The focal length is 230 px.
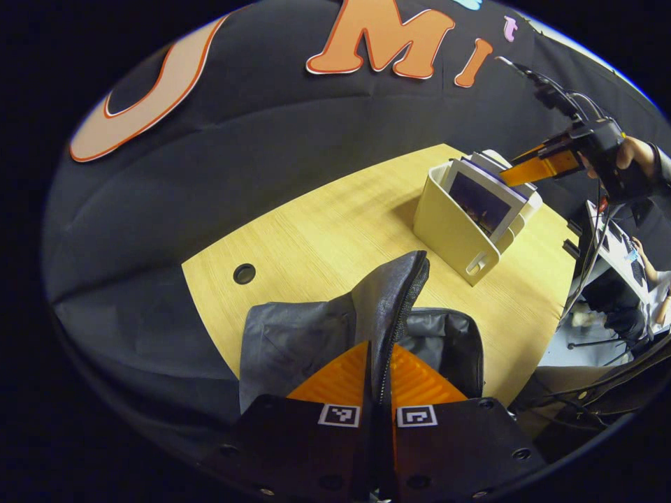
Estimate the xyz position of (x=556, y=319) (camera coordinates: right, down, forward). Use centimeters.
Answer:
(57.5, 20.9, 34.3)

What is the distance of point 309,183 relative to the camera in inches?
22.62

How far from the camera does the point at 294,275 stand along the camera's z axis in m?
0.459

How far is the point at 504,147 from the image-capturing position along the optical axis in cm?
74.3

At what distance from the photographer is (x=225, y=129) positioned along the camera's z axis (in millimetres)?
301

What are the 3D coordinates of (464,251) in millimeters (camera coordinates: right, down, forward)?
(260, -2, 399)

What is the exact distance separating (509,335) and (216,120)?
0.750 m

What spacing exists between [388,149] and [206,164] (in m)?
0.545

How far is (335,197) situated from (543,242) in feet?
2.286

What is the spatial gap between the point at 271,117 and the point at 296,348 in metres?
0.462

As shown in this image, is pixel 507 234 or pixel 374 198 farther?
pixel 374 198

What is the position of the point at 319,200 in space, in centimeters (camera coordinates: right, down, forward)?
(-4.6, -15.7, 59.1)

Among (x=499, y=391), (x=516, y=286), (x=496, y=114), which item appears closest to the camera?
(x=499, y=391)

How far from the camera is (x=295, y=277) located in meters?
0.457

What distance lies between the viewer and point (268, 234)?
52.6 cm

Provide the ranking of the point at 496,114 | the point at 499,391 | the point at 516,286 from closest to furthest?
1. the point at 499,391
2. the point at 516,286
3. the point at 496,114

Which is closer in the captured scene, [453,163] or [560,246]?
[453,163]

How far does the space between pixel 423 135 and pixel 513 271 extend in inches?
24.05

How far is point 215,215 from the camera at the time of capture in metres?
0.452

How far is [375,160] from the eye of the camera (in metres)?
0.663

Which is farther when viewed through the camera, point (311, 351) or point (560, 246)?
point (560, 246)

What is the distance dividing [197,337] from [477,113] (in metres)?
1.302

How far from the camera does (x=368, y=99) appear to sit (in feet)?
1.297
